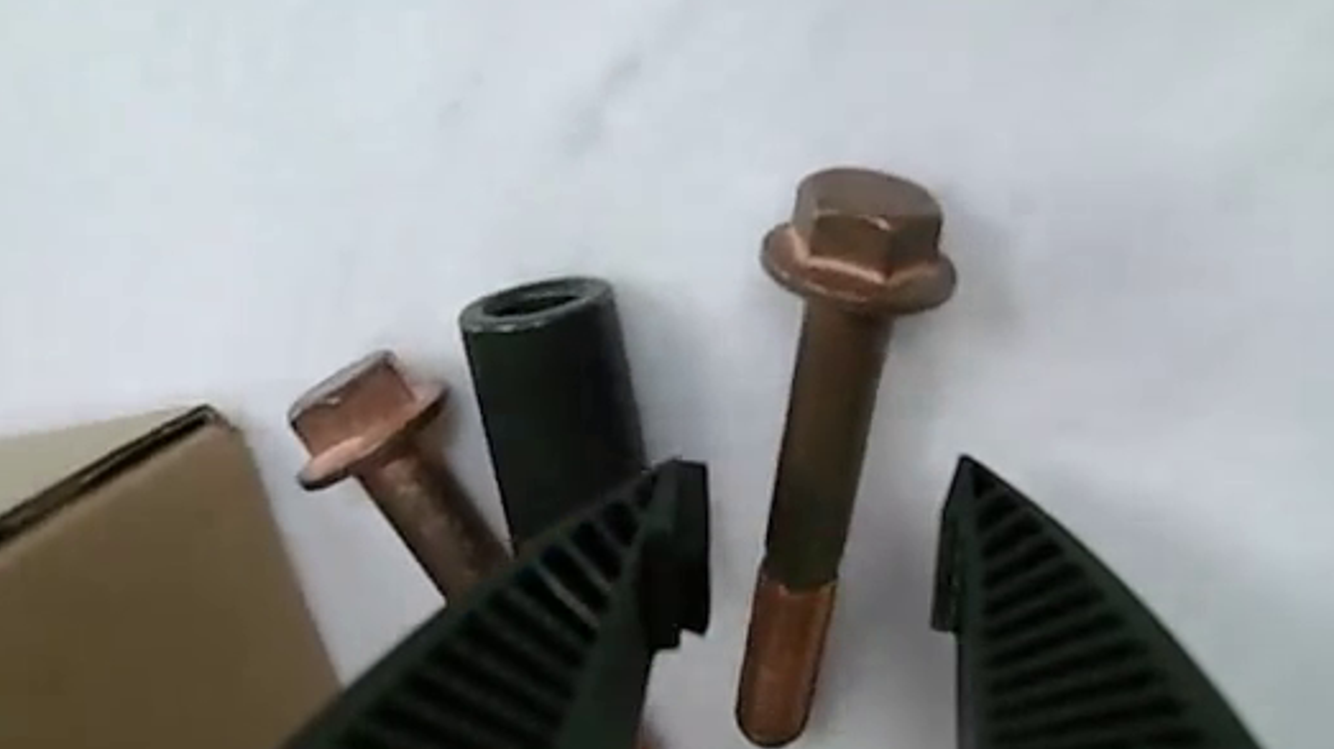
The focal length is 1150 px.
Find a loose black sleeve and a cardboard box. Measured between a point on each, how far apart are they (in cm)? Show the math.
Loose black sleeve: pixel (558, 392), depth ≈ 14.3 cm
Cardboard box: pixel (90, 622), depth ≈ 14.1 cm
Difference in the image plane ≈ 6.3 cm
Depth difference = 14.3 - 14.1 = 0.2 cm
Total distance = sqrt(difference in the image plane^2 + depth difference^2) = sqrt(6.3^2 + 0.2^2) = 6.3 cm
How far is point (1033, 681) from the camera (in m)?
0.10
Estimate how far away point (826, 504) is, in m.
0.14
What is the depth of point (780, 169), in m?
0.14
